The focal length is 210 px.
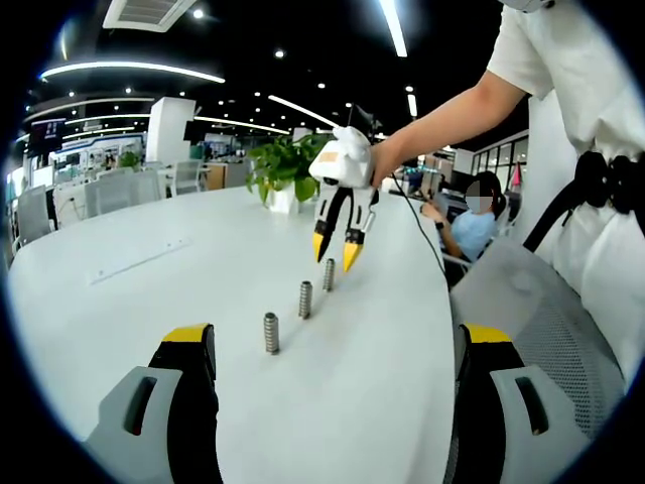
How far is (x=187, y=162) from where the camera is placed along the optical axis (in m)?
2.368

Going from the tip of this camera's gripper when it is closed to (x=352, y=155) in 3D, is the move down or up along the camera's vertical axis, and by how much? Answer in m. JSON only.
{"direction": "up", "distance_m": 0.157}

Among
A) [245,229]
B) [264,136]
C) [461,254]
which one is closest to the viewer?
[245,229]

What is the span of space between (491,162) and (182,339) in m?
6.415

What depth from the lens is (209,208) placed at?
0.736 m

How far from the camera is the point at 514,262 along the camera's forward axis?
0.251m

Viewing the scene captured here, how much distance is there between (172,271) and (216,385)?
259mm

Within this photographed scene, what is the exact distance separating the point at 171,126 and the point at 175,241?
580.9cm

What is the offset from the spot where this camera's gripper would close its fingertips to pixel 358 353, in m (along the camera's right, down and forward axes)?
(0.028, 0.084, 0.117)

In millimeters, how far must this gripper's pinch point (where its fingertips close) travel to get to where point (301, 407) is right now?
116

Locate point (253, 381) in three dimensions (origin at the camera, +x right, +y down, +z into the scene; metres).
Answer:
(-0.081, 0.149, 0.172)

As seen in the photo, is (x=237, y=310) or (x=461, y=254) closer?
(x=237, y=310)

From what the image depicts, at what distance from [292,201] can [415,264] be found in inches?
18.95

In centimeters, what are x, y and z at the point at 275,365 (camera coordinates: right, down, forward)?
(-6.3, 14.2, 19.8)

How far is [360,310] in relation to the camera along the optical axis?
317 millimetres

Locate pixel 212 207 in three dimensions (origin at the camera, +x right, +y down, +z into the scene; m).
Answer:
(-0.481, -0.116, 0.753)

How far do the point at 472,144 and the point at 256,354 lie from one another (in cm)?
693.6

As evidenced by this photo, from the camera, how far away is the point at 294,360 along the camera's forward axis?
0.211 meters

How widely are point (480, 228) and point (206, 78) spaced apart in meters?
5.071

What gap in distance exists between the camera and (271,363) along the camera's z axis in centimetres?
20.0

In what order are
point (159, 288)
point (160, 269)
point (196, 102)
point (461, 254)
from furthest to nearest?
1. point (196, 102)
2. point (461, 254)
3. point (160, 269)
4. point (159, 288)

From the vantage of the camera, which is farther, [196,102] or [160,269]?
[196,102]

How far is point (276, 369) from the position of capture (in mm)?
194

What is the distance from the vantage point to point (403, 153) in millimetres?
302

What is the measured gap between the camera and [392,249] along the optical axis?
0.580m

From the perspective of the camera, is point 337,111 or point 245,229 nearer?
point 245,229

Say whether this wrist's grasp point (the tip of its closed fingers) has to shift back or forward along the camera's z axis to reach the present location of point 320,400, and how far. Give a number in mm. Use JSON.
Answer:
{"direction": "forward", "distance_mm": 49}
